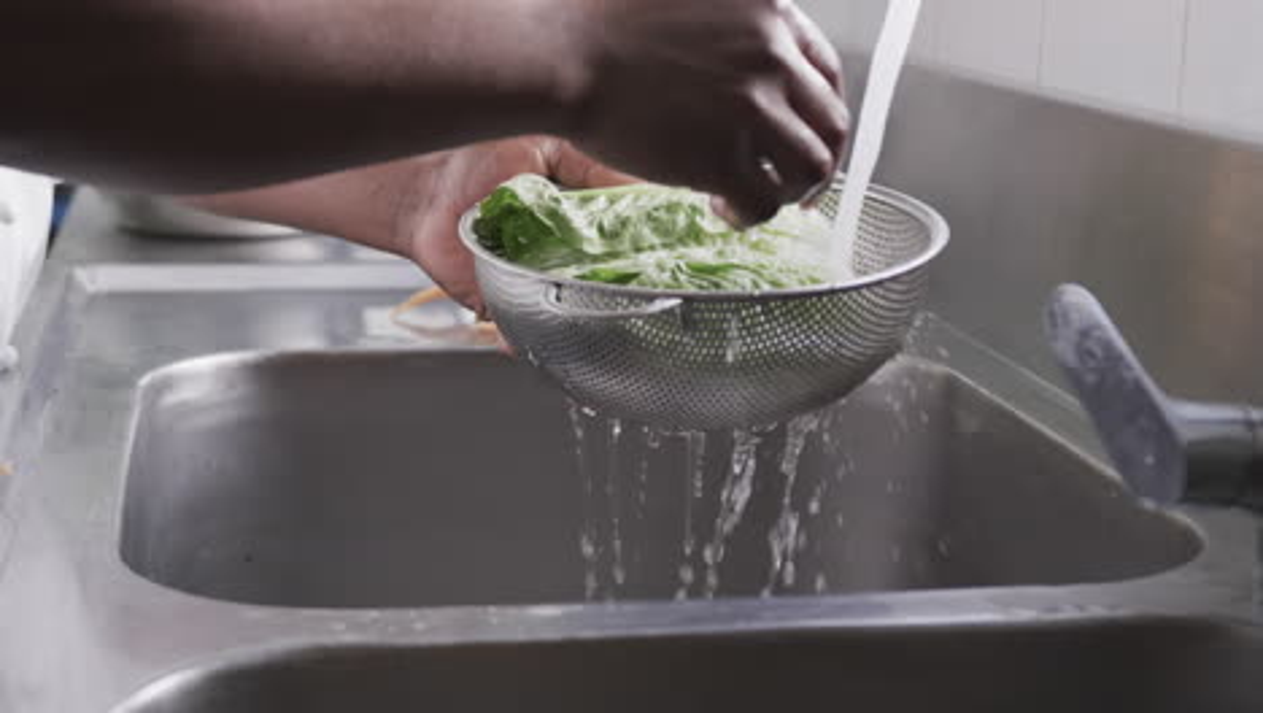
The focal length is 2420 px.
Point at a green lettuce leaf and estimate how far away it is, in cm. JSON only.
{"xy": [649, 239], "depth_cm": 110.4}
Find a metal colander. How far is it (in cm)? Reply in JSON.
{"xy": [721, 328], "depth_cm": 99.4}
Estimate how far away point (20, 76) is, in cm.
77.0
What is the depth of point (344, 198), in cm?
131.1
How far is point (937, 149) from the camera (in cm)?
144.5
